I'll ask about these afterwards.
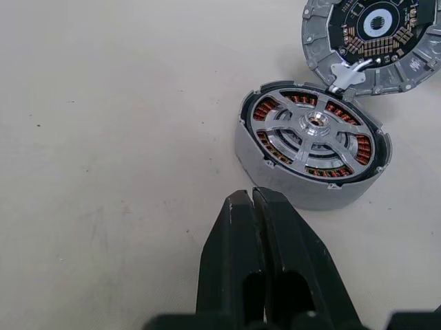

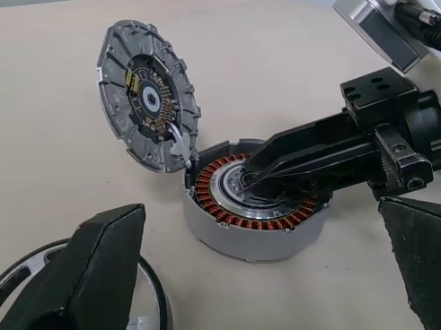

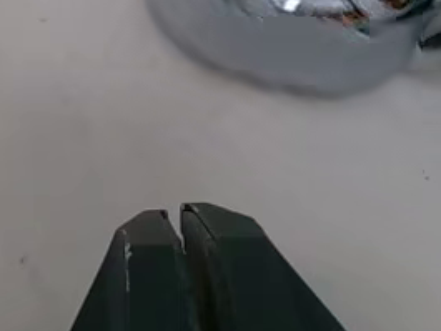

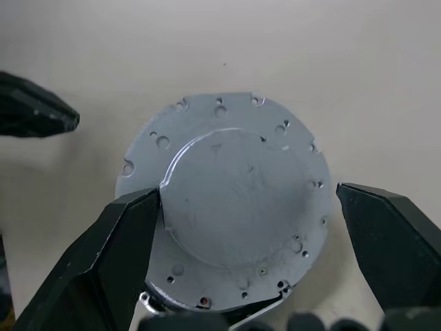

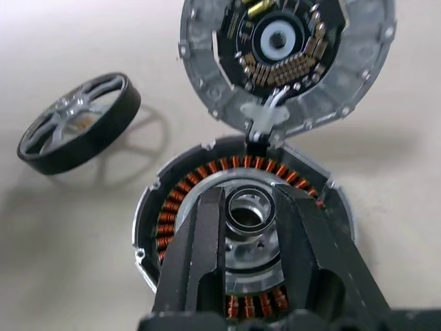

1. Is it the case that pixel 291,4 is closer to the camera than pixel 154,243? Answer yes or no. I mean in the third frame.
No.
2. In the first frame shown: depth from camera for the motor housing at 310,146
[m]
0.153m.
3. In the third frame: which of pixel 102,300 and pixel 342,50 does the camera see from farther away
Pixel 342,50.
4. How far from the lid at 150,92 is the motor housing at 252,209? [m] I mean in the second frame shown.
0.088m.
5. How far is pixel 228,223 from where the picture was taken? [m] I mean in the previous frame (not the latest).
0.099m.
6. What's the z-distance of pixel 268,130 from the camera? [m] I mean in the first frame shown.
0.158m.
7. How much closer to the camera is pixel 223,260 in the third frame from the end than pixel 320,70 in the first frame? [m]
0.110m.
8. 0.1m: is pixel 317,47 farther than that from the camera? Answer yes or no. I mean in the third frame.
Yes.
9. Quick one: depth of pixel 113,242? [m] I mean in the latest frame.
0.145m.
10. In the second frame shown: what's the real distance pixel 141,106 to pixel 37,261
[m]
0.092m.
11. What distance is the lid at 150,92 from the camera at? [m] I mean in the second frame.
0.203m.
